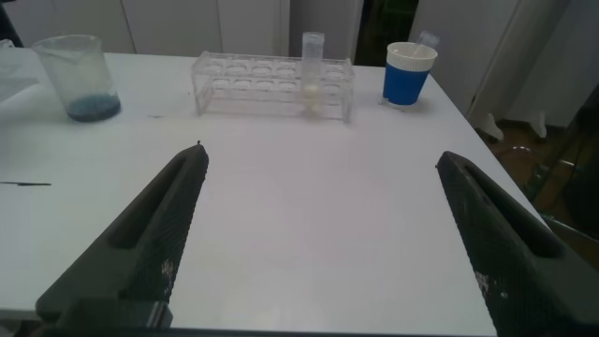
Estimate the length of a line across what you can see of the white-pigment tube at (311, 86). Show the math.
Physical size ≈ 12.3 cm
Edges: (310, 117), (313, 32)
Apparent size = √((313 - 310)² + (117 - 32)²) = 85 px
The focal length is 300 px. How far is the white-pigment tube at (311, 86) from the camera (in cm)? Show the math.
Depth = focal length × physical size / apparent size = 300 × 12.3 / 85 = 43.4 cm
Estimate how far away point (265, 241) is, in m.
0.297
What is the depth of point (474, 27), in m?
1.352
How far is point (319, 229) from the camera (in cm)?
30.9
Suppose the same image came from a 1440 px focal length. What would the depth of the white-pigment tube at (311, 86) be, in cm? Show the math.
Depth = focal length × physical size / apparent size = 1440 × 12.3 / 85 = 208.4 cm
